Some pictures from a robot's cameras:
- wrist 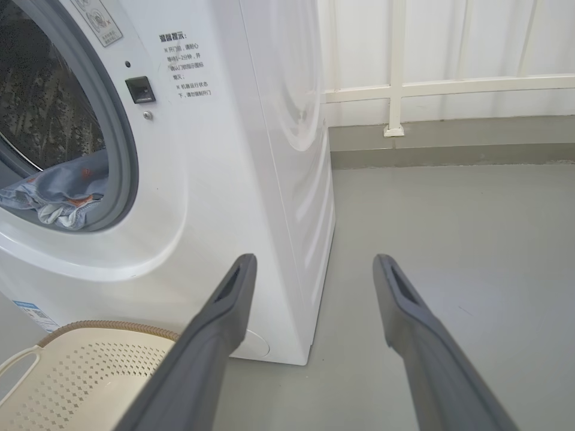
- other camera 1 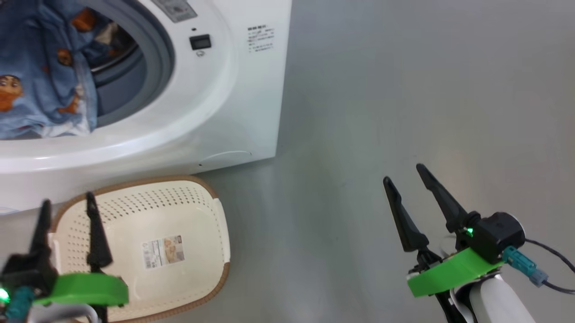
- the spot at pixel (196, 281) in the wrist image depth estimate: 378 millimeters
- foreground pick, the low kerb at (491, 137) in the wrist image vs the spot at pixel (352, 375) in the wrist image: the spot at pixel (352, 375) in the wrist image
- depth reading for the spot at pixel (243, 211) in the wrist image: 288 millimeters
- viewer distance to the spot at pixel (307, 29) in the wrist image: 421 millimeters
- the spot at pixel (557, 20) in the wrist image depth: 703 millimeters
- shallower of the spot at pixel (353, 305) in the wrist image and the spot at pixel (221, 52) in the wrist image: the spot at pixel (221, 52) in the wrist image
